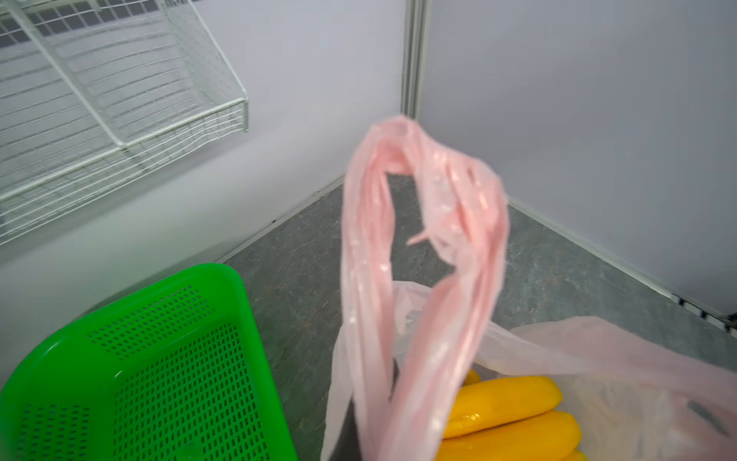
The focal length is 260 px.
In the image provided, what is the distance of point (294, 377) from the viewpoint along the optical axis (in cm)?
37.7

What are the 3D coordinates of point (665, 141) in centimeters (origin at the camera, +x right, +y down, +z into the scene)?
(44.0, -12.0, 38.6)

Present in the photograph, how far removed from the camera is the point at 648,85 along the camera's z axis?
37.4 cm

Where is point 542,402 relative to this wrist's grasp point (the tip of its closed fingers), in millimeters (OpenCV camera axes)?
(167, 110, 158)

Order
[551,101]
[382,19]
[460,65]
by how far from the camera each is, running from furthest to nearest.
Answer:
[460,65]
[382,19]
[551,101]

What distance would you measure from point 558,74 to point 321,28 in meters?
0.412

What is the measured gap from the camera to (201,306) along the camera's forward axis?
403 mm

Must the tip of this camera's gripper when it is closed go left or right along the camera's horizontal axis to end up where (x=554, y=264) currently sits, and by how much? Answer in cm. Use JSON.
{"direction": "right", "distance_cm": 34.0}

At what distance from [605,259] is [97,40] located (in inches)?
31.65

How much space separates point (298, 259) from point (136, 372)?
280 mm

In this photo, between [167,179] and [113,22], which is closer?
[113,22]

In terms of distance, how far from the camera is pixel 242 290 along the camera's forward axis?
35.5 centimetres

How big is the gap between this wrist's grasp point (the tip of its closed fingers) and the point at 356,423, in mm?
25

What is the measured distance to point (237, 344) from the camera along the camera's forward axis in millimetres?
403

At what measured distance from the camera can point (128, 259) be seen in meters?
0.415

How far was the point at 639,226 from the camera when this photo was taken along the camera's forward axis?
45.0cm

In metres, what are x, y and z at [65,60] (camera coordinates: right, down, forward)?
(-0.327, -0.166, 0.275)

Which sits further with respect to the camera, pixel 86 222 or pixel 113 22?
pixel 86 222

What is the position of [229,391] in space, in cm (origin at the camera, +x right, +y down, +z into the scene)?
(-20.5, 22.1, 37.1)

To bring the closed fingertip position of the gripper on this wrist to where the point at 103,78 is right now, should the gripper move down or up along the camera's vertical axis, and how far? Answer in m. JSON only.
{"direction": "up", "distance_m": 0.210}

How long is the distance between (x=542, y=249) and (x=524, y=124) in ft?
0.763

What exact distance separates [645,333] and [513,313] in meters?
0.196

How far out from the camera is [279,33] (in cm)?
40.1

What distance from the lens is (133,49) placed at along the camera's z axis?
0.304 m

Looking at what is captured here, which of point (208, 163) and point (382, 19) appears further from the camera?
point (382, 19)

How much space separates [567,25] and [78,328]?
2.655ft

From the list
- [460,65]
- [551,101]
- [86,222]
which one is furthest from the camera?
[460,65]
